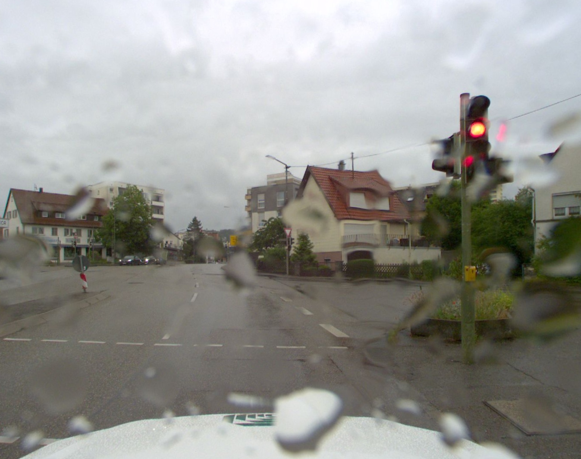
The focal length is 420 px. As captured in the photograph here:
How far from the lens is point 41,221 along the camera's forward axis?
221ft

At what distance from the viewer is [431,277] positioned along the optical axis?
8271 mm

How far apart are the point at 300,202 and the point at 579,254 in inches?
843

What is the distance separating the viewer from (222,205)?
61.8 meters

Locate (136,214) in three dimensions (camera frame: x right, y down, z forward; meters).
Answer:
(-27.00, -2.51, 70.41)

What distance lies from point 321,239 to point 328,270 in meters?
5.94

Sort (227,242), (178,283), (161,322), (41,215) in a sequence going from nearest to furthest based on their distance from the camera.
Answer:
(161,322) < (178,283) < (227,242) < (41,215)

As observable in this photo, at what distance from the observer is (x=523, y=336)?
23.4 feet

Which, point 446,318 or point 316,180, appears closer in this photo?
point 446,318

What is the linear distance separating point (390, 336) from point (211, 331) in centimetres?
344

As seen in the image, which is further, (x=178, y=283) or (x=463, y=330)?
(x=178, y=283)

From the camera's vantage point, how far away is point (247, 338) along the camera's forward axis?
757 cm

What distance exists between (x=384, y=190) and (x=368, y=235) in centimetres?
442

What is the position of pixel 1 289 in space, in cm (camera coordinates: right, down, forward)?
(-1220, 247, 1639)

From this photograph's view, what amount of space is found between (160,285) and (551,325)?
16.0 meters

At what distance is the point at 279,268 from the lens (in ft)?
109

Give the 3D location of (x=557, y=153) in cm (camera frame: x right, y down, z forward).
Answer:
(1440, -401, 2473)

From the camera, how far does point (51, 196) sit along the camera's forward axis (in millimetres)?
73163

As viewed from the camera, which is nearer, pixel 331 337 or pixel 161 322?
pixel 331 337

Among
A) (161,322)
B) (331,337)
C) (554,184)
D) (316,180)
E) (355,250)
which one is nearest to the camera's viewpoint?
(331,337)

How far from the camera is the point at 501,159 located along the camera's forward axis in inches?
218

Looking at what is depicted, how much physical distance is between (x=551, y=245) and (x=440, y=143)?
73.4 feet

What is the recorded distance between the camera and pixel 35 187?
2826 inches
